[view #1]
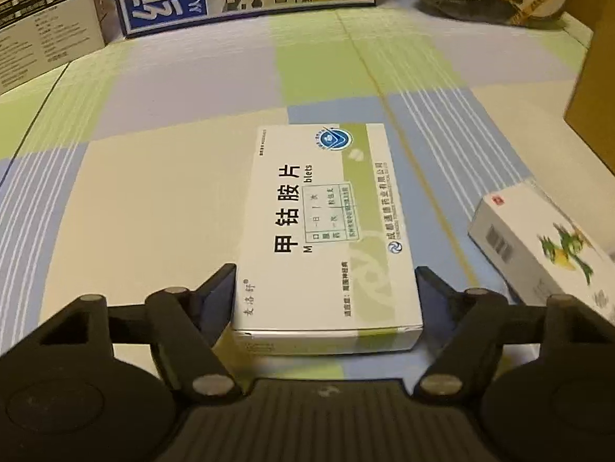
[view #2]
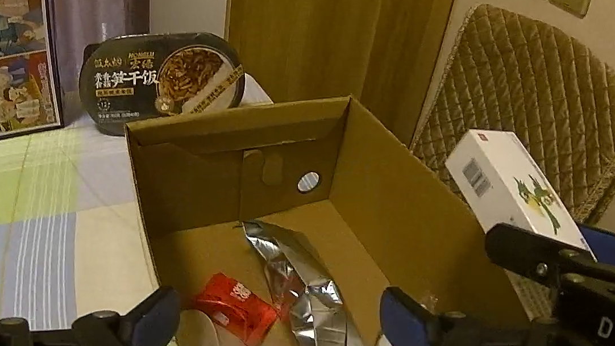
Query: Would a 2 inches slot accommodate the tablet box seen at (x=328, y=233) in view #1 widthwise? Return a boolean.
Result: false
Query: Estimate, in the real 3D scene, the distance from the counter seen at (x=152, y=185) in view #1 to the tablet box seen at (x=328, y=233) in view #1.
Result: about 4.8 inches
